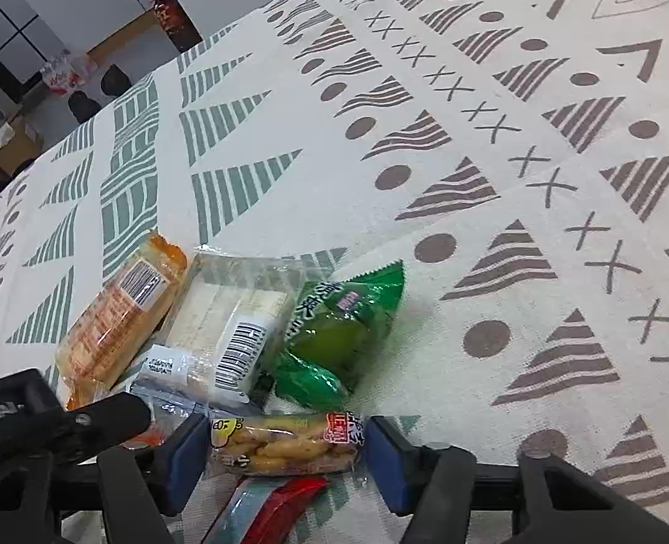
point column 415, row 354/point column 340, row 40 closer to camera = point column 415, row 354
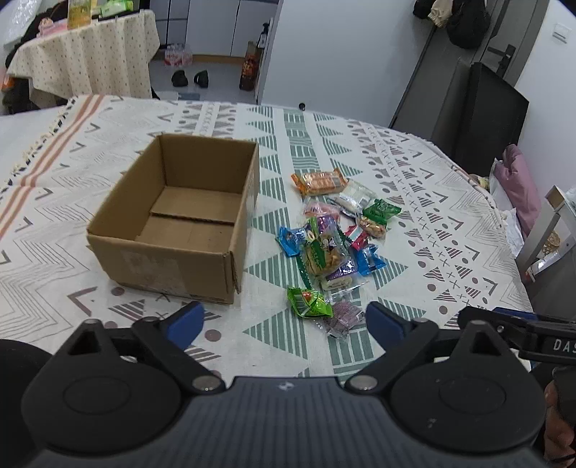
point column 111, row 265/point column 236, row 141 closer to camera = point column 111, row 265
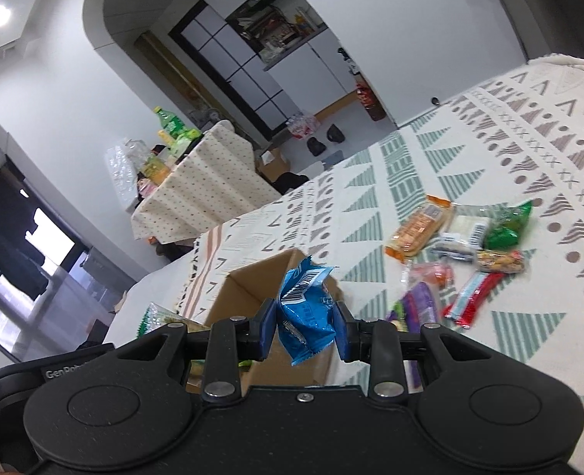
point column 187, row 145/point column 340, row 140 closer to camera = point column 187, row 145
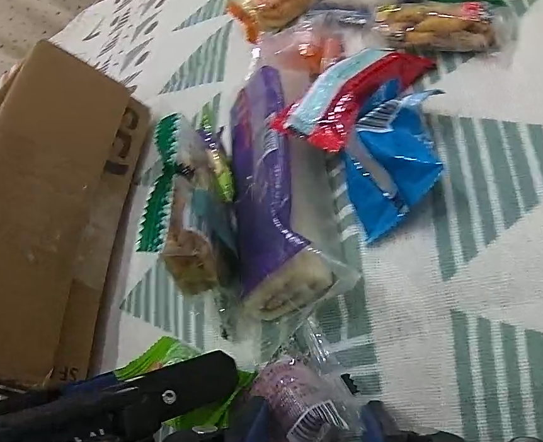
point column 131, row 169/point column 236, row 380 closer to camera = point column 236, row 380
